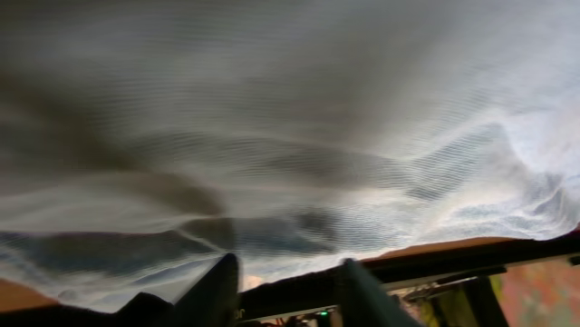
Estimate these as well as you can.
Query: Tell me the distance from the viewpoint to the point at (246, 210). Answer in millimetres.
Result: It's about 90 mm away.
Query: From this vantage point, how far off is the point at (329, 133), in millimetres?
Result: Close to 64 mm.
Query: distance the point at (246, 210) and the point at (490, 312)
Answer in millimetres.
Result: About 307 mm.
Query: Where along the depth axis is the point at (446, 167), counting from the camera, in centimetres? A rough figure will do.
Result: I'd say 8 cm.
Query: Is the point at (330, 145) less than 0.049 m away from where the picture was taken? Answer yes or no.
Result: no
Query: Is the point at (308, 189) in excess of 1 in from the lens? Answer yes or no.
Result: yes
